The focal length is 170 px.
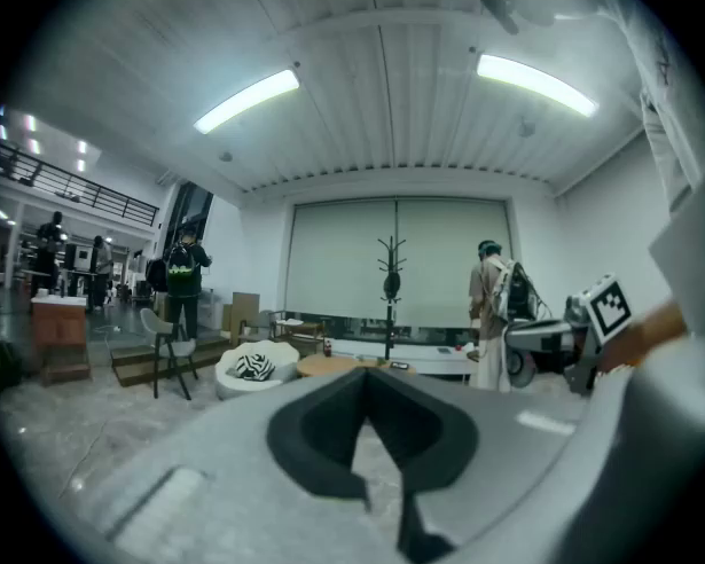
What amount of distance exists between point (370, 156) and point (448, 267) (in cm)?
183.2

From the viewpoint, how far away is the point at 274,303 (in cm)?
253.2

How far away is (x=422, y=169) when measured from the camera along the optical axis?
205.4 centimetres

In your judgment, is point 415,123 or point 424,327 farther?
point 424,327

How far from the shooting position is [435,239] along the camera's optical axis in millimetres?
2218

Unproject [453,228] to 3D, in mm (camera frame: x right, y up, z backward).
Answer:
(1417, 754, -2161)

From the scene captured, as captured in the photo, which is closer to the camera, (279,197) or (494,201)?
(494,201)

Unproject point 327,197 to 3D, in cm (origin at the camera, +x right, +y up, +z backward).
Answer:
(-40.9, 134.6, -258.7)

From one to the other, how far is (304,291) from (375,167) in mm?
2127

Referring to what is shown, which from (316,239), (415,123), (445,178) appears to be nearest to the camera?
(415,123)

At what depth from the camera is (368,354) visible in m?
2.094

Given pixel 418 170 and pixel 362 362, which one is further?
pixel 418 170

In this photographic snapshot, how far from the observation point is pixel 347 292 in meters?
2.468

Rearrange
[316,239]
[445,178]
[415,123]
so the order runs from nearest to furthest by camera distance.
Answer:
[415,123], [445,178], [316,239]

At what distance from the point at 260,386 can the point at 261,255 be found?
2076 millimetres

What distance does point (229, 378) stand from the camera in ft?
4.249

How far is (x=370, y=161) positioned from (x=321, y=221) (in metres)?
1.177

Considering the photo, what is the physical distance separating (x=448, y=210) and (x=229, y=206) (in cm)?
405.2

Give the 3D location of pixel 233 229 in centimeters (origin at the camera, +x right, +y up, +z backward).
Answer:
(-230.6, 99.9, -290.6)

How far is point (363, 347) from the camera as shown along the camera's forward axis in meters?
2.269

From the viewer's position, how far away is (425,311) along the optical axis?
7.154 ft

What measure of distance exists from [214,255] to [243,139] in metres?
2.349

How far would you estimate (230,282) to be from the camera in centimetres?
280.1
